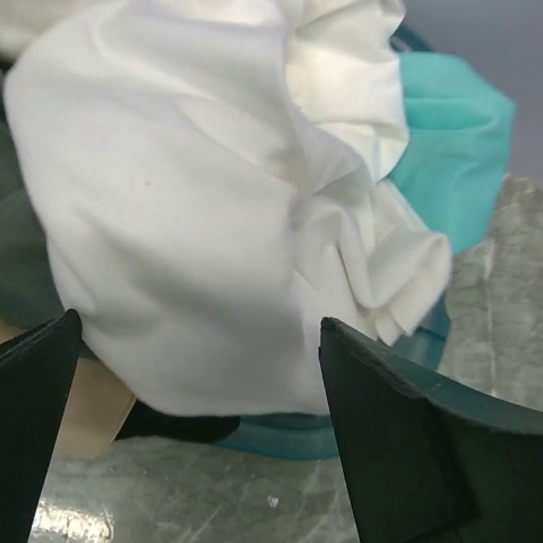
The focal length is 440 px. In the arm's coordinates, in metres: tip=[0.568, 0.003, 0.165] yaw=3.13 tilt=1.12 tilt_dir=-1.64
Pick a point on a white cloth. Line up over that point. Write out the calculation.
White cloth: at (208, 144)
Where the gripper would land: (198, 326)
Error right in the image ≈ 0.000 m
Error up in the image ≈ 0.056 m
Image right, in the arm's axes = (cos(yaw), sin(yaw)) = (cos(3.13), sin(3.13)) = (-1.000, 0.012)
Image up, in the arm's axes = (-sin(yaw), cos(yaw)) = (-0.012, -1.000)
Move = error right × image right + error up × image up = 0.000 × (-1.000, 0.012) + 0.056 × (-0.012, -1.000) = (-0.001, -0.056) m
Target = tip + move = (0.568, 0.003) + (-0.001, -0.056) = (0.567, -0.053) m
Length of the move = √((-0.001)² + (-0.056)²) = 0.056 m
Lined up before moving (within 0.02 m)? 0.056 ≥ 0.02, so no
